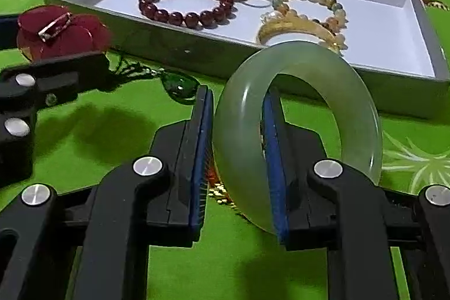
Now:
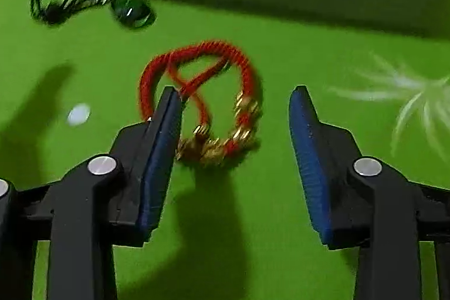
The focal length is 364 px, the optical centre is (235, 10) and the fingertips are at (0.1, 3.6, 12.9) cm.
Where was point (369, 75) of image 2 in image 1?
[385, 151]
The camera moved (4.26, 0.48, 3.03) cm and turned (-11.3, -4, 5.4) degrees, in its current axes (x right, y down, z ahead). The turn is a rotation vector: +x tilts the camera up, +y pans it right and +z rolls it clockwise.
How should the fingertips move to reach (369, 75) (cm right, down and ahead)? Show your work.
In image 1: (385, 151)
Lens distortion: too large to triangulate
Estimated depth ~ 15.5 cm
Right of the camera ~ 6.1 cm
Down from the camera ~ 3.0 cm
From the fingertips = (right, down, depth) - fingertips = (6.1, 3.0, 15.5) - (0.1, 3.6, 12.9) = (6.0, -0.6, 2.6) cm
Is that point where the fingertips would close? no
